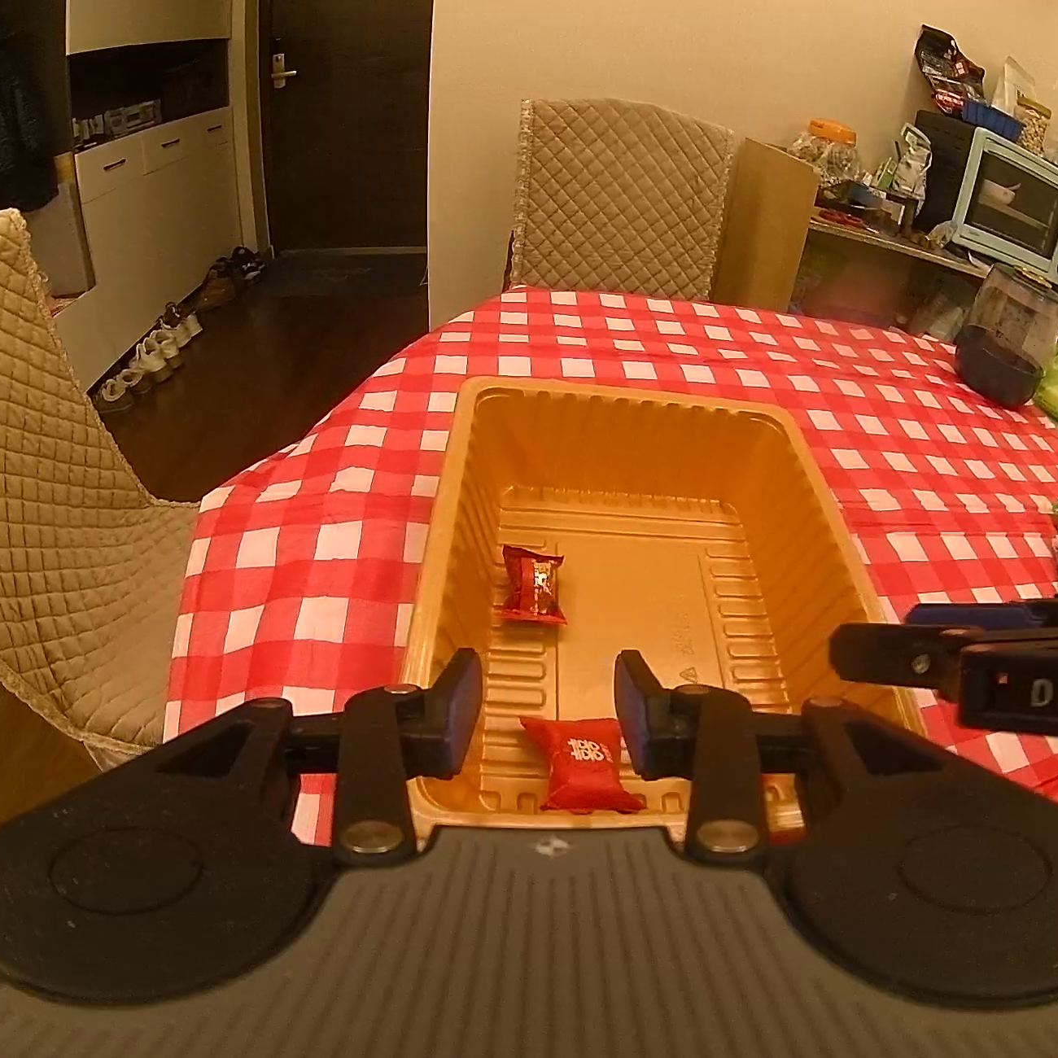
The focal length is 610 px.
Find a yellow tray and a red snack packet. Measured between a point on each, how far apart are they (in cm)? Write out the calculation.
Yellow tray: at (695, 523), depth: about 38.8 cm
Red snack packet: at (532, 574), depth: about 32.0 cm
Difference across the image: about 10.7 cm
Depth difference = 38.8 - 32.0 = 6.8 cm
Straight-line distance = sqrt(difference across the image^2 + depth difference^2) = sqrt(10.7^2 + 6.8^2) = 12.7 cm
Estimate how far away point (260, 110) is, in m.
2.30
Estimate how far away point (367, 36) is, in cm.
212.7
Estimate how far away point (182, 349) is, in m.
2.06
